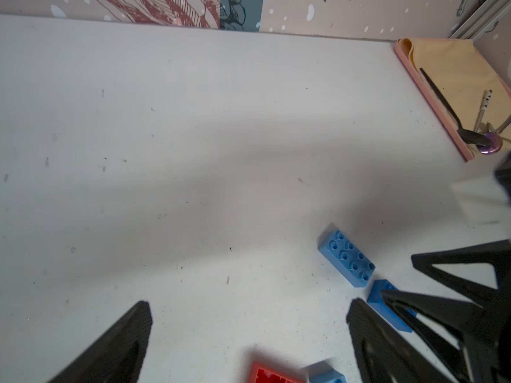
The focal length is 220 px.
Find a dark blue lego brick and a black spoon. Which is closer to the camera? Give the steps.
Dark blue lego brick: pixel (354, 265), depth ≈ 26.0 cm
Black spoon: pixel (470, 137), depth ≈ 41.1 cm
Comparison: 26.0 < 41.1
Closer: dark blue lego brick
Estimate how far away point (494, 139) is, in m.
0.418
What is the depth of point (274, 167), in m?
0.316
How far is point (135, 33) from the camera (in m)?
0.366
